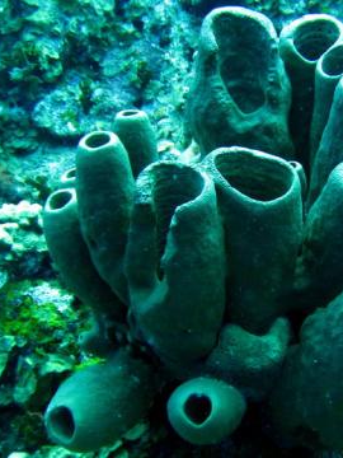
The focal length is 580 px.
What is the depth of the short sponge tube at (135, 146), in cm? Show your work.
Edges: (123, 110), (148, 165)
Real size ≈ 6.1 cm
Size in the image = √((148 - 123)² + (165 - 110)²) = 60 px
Distance from the camera = focal length · real size / size in the image = 580 · 6.1 / 60 = 59.0 cm
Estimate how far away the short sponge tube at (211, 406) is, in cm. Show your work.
Edges: (166, 410), (245, 410)
Real size ≈ 6.7 cm
Size in the image = 245 - 166 = 79 px
Distance from the camera = focal length · real size / size in the image = 580 · 6.7 / 79 = 49.2 cm
